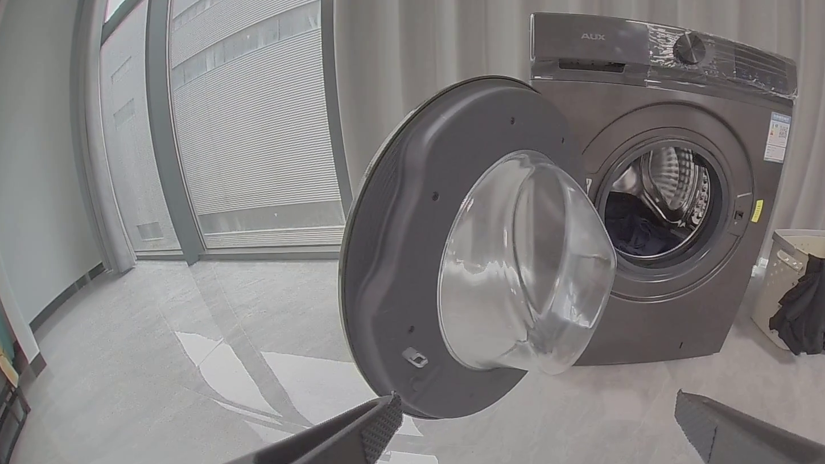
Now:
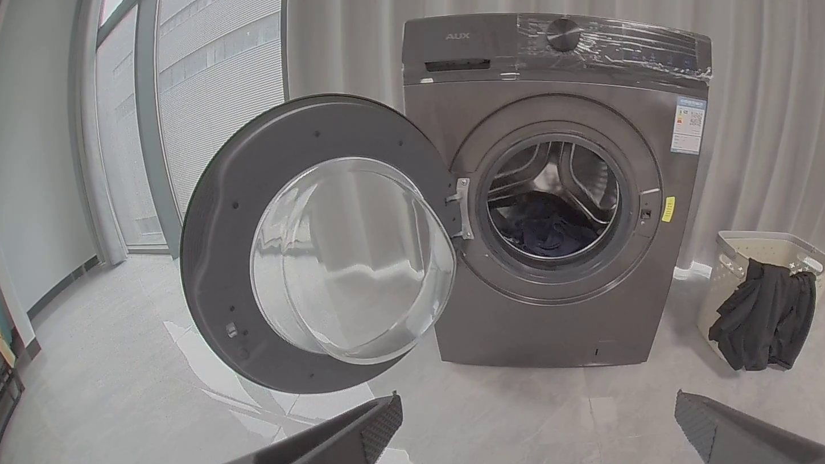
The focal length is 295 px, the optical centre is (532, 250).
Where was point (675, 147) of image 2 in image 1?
[767, 156]
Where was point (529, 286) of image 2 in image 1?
[632, 285]
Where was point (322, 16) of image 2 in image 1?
[377, 5]
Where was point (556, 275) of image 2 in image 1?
[652, 272]
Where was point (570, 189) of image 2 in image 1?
[648, 190]
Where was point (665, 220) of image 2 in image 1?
[753, 221]
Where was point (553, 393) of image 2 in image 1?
[644, 387]
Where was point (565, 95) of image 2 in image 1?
[686, 105]
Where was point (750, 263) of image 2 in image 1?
[809, 258]
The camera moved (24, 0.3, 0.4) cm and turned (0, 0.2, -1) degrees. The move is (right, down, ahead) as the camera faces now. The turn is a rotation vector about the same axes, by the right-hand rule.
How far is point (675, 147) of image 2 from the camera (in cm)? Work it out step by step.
Match in image 1: (767, 156)
Lens distortion: too large to triangulate
Depth by eye ≈ 53.1 cm
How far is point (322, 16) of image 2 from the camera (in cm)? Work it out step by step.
Match in image 1: (377, 5)
Lens distortion: too large to triangulate
Depth by eye ≈ 75.2 cm
